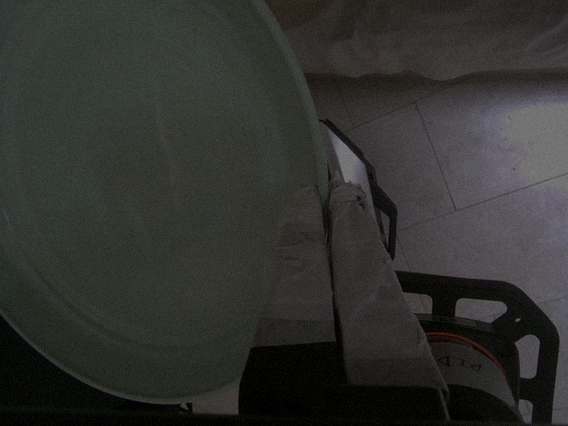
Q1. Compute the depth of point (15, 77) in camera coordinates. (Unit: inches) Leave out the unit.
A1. 6.7

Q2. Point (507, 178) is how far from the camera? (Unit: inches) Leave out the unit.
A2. 42.4

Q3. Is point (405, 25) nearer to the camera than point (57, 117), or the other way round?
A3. point (57, 117)

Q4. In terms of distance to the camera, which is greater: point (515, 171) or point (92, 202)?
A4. point (515, 171)

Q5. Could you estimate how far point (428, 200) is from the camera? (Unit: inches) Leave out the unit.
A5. 45.5

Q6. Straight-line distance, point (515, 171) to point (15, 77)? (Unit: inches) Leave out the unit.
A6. 46.7

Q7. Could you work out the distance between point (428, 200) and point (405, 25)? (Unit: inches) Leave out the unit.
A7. 25.1

